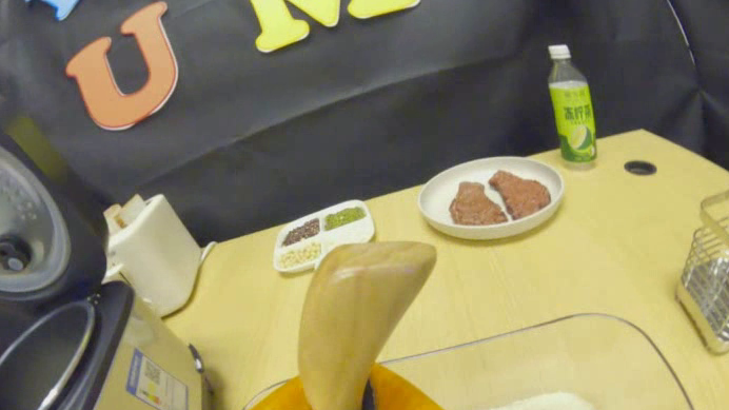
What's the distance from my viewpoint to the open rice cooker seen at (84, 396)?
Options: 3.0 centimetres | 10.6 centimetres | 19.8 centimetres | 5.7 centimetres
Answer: 10.6 centimetres
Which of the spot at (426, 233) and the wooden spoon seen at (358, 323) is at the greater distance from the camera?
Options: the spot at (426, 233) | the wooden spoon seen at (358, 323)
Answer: the spot at (426, 233)
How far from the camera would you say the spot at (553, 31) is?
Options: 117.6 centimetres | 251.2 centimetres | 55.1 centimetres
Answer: 55.1 centimetres
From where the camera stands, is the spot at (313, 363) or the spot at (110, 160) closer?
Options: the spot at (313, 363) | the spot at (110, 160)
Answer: the spot at (313, 363)
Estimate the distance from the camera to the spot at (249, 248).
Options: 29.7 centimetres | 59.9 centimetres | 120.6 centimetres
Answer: 59.9 centimetres
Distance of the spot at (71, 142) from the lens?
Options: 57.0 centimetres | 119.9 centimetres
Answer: 57.0 centimetres
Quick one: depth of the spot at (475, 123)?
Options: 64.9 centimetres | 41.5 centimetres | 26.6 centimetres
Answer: 64.9 centimetres
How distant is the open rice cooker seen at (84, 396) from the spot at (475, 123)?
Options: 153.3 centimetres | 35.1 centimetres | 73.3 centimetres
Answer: 73.3 centimetres
